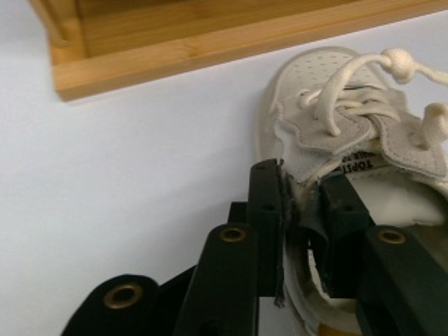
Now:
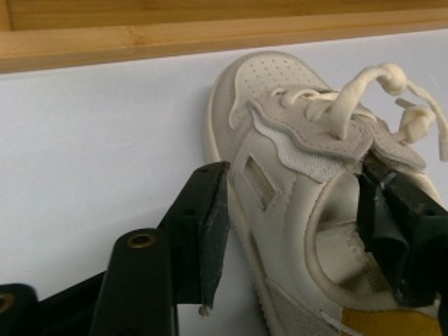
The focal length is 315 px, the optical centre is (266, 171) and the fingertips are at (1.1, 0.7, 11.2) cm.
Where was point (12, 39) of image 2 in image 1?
[88, 66]
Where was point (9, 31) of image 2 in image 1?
[85, 58]
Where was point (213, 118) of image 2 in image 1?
[259, 122]
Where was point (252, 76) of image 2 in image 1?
[294, 77]
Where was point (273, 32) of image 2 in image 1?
[323, 25]
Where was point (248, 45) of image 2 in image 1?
[299, 42]
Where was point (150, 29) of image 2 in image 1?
[202, 39]
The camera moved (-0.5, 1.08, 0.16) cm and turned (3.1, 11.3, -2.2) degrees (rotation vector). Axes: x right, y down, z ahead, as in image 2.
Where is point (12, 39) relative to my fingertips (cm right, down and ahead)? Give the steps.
Match in image 1: (88, 66)
Lens distortion: small
Without the rotation = (88, 66) rotated by (-3.1, -11.3, 2.2) degrees = (4, 62)
Shift in y = 62 - 39 = 23 px
Pixels from centre = 62 - 171 = -109 px
Depth = (focal length · move down - pixels from centre · move ahead) / shift = (315 · 1.08 - (-109) · 0.16) / 23 = (340.2 - (-17.44)) / 23 = 357.64 / 23 = 15.5 cm
Right of the camera ≈ -12.7 cm
Down from the camera ≈ -6.6 cm
Offset = (right, down, depth) - fingertips = (-12.7, -6.6, 15.5) - (1.1, 0.7, 11.2) = (-13.8, -7.3, 4.3) cm
Would closing now pinch that exact spot? no
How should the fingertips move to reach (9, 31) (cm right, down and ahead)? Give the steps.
Match in image 1: (85, 58)
Lens distortion: small
Without the rotation = (85, 58) rotated by (-3.1, -11.3, 2.2) degrees = (1, 53)
Shift in y = 53 - 31 = 22 px
Pixels from centre = 53 - 171 = -118 px
Depth = (focal length · move down - pixels from centre · move ahead) / shift = (315 · 1.08 - (-118) · 0.16) / 22 = (340.2 - (-18.88)) / 22 = 359.08 / 22 = 16.3 cm
Right of the camera ≈ -13.5 cm
Down from the camera ≈ -7.4 cm
Offset = (right, down, depth) - fingertips = (-13.5, -7.4, 16.3) - (1.1, 0.7, 11.2) = (-14.6, -8.1, 5.1) cm
Would closing now pinch that exact spot? no
